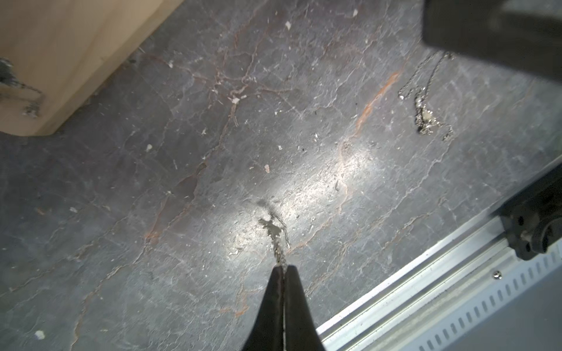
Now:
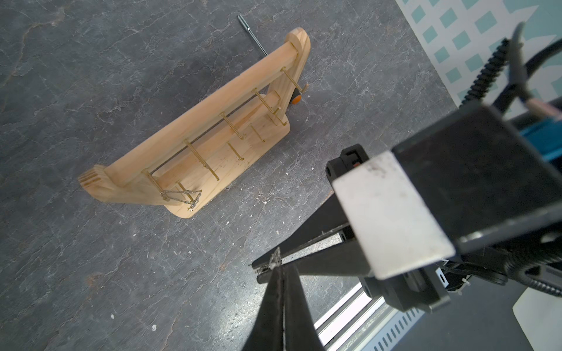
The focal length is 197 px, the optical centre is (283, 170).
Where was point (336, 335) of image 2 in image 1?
[369, 327]
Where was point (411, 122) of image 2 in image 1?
out of view
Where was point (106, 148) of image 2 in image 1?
out of view
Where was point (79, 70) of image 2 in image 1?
out of view
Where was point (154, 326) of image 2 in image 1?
[39, 333]
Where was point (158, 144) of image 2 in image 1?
out of view
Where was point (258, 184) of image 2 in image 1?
[214, 51]
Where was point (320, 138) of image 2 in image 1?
out of view
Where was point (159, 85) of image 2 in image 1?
out of view
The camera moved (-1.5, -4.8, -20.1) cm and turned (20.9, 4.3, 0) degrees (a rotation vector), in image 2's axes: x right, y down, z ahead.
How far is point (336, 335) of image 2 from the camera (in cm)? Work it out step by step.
Same point in image 1: (369, 327)
Lens distortion: small, but non-square pixels can throw off triangulation
Depth by eye: about 35.0 cm
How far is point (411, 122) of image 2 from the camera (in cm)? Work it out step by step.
Same point in image 1: out of view, so can't triangulate
Depth by eye: about 45.9 cm
